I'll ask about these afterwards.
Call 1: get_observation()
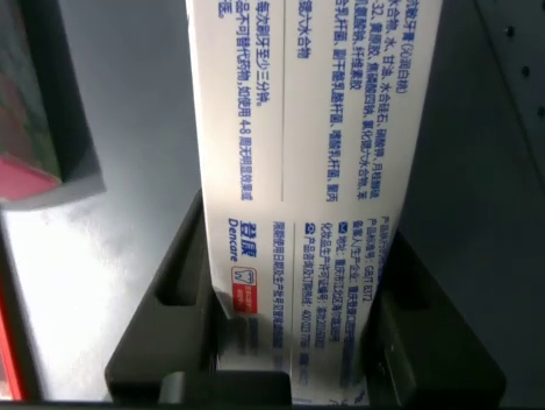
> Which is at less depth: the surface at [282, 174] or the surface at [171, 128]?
the surface at [282, 174]
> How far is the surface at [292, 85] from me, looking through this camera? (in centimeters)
6.8 centimeters
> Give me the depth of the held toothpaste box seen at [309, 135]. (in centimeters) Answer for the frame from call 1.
7.2 centimeters
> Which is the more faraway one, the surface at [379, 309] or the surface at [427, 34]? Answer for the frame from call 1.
the surface at [379, 309]
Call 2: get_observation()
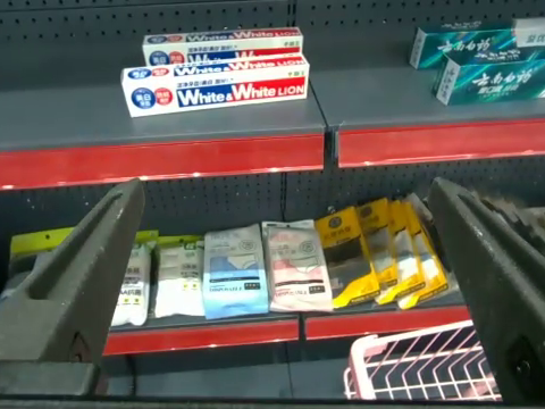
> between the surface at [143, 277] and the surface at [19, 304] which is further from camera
the surface at [143, 277]
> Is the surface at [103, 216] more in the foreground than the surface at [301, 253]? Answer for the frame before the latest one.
no
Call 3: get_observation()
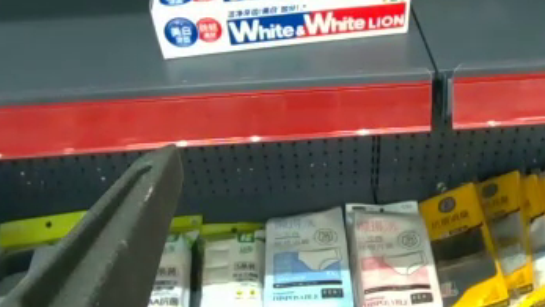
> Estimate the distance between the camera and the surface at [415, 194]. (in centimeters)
85.0 centimeters
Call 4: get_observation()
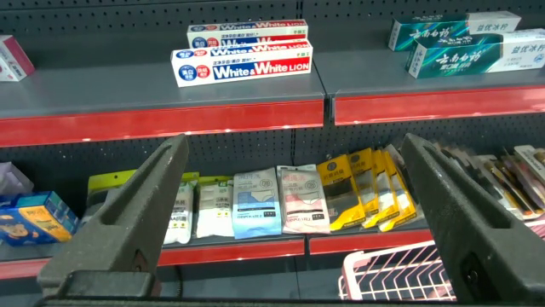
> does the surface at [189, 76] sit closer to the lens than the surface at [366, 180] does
yes
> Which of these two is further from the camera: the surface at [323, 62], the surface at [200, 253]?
the surface at [200, 253]
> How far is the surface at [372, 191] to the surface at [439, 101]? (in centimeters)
38.0 centimeters
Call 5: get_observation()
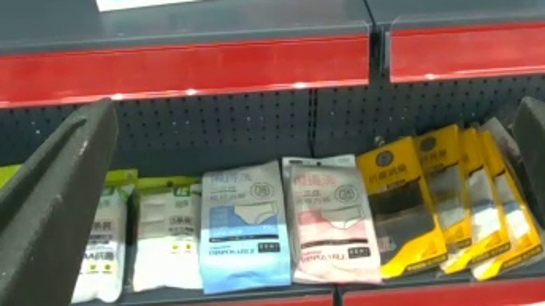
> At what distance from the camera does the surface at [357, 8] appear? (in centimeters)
40.3 centimeters
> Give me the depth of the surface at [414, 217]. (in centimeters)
74.7 centimeters
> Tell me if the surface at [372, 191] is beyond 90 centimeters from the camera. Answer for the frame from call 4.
no
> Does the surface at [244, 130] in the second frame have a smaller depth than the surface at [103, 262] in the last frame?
yes
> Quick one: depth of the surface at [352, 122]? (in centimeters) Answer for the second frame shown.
39.9 centimeters
